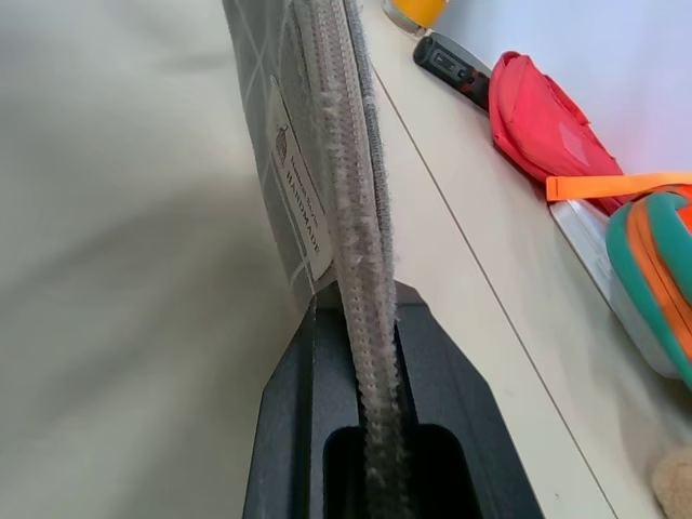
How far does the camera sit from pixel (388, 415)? 6.1 cm
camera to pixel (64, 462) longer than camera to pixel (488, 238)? no
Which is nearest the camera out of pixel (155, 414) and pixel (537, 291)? pixel (155, 414)
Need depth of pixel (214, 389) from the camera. 14.5 cm
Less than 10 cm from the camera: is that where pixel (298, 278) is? no
